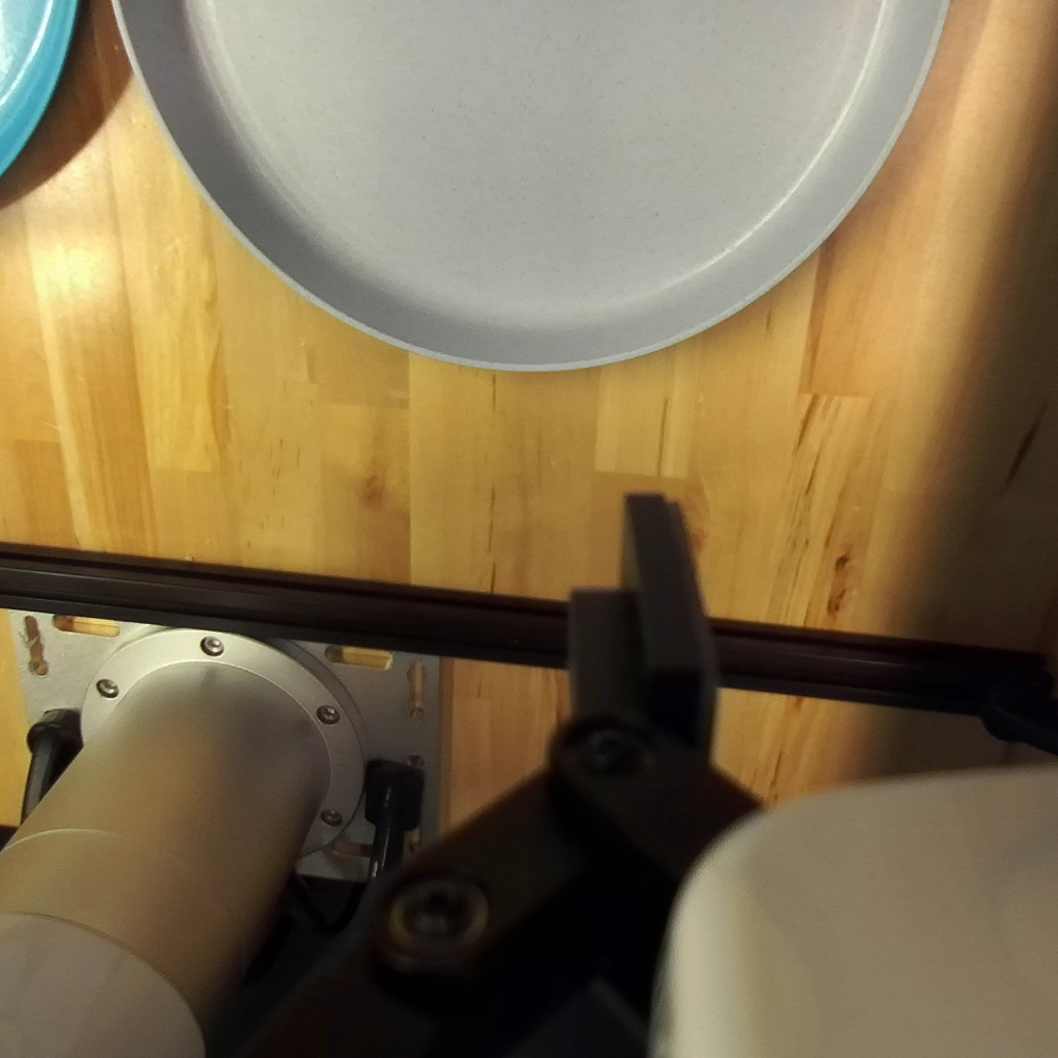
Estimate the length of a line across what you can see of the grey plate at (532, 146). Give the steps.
Real size ≈ 21.4 cm
Edges: (200, 185), (867, 185)
Size in the image = 867 − 200 = 667 px
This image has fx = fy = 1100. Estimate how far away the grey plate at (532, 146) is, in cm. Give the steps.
Distance from the camera = focal length × real size / size in the image = 1100 × 21.4 / 667 = 35.3 cm
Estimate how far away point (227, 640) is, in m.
0.458
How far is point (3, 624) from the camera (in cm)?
47.8
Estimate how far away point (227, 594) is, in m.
0.452
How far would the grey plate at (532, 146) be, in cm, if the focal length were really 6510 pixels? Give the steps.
Distance from the camera = focal length × real size / size in the image = 6510 × 21.4 / 667 = 208.9 cm
